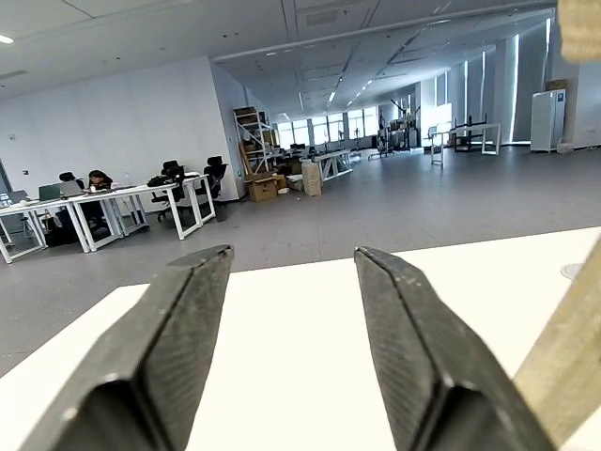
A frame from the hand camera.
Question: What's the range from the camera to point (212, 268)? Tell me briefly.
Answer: Estimated at 82 millimetres.

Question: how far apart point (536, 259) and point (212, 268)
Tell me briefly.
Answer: Roughly 468 millimetres in a straight line.

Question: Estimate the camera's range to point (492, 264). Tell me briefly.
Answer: Approximately 398 millimetres.

